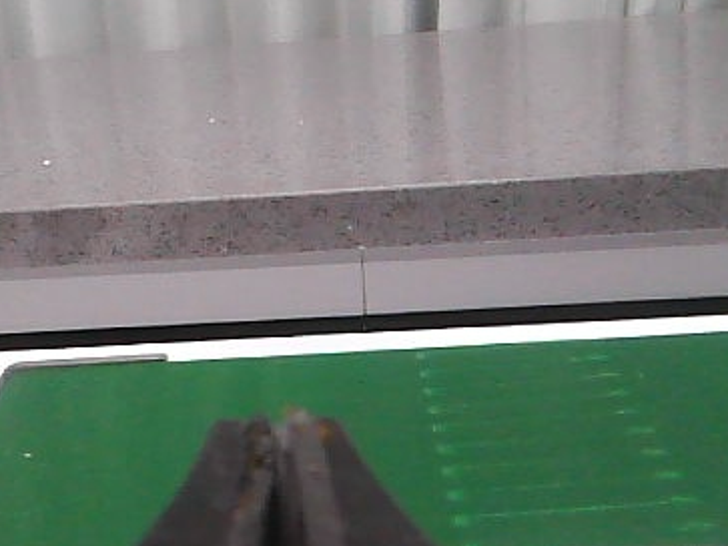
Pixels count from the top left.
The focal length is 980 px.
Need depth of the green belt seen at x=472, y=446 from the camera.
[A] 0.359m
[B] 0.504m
A
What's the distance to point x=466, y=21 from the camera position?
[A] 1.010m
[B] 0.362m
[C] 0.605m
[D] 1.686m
A
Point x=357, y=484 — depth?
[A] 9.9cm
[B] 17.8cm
A
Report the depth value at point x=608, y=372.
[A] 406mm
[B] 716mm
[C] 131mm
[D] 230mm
A
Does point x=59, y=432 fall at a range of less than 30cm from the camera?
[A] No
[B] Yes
A
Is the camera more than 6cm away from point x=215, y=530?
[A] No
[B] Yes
B
